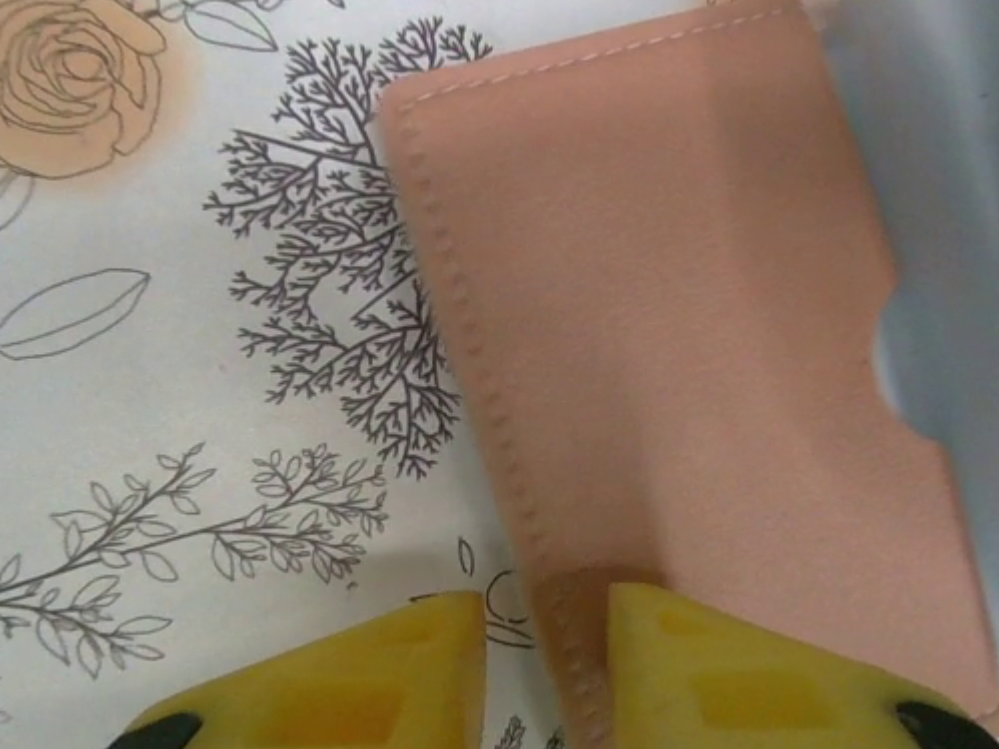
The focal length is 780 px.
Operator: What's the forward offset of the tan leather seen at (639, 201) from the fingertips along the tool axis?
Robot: About 3 cm.
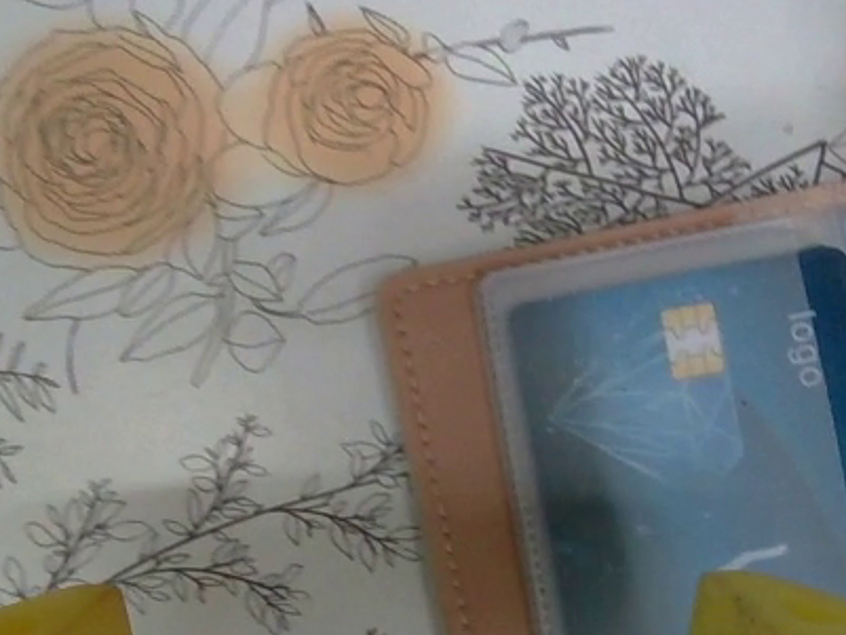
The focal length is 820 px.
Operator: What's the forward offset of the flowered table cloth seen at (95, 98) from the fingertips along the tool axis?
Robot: About 7 cm.
